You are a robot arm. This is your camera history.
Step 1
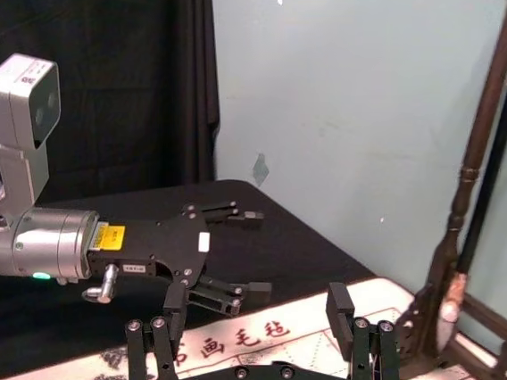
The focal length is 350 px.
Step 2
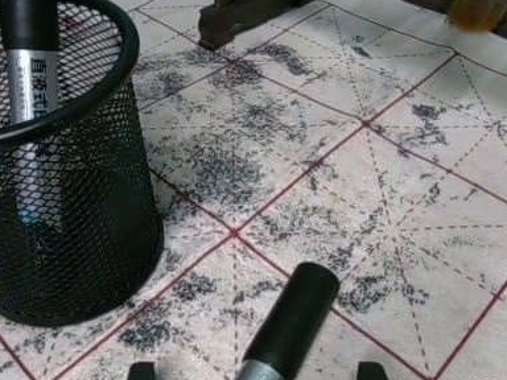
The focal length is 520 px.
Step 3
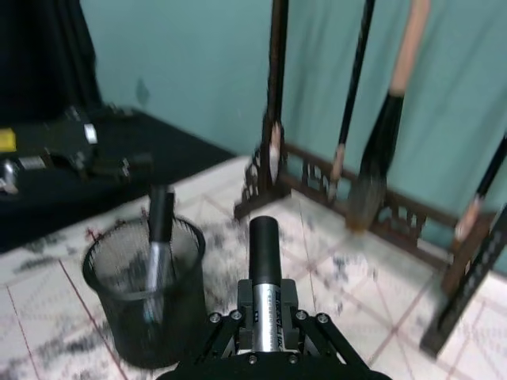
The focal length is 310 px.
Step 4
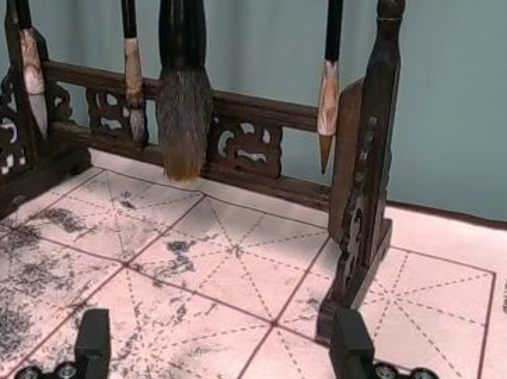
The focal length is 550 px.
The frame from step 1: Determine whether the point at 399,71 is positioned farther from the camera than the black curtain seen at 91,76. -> Nope.
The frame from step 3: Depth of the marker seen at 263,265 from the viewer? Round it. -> 0.16 m.
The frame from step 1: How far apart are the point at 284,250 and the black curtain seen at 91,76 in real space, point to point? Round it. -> 0.53 m.
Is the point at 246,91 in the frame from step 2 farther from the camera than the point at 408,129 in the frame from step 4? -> Nope.
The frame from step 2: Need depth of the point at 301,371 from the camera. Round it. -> 0.19 m.
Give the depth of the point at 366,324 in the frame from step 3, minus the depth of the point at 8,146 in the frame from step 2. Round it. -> 0.13 m.
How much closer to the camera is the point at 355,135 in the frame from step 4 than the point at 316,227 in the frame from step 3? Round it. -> 0.07 m.
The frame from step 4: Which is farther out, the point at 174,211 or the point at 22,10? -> The point at 174,211.
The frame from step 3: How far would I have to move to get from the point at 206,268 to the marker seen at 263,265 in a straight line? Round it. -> 0.16 m.
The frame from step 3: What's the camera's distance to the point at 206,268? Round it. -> 0.31 m.
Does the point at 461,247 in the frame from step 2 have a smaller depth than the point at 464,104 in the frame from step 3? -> Yep.
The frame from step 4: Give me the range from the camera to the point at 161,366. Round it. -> 0.28 m.
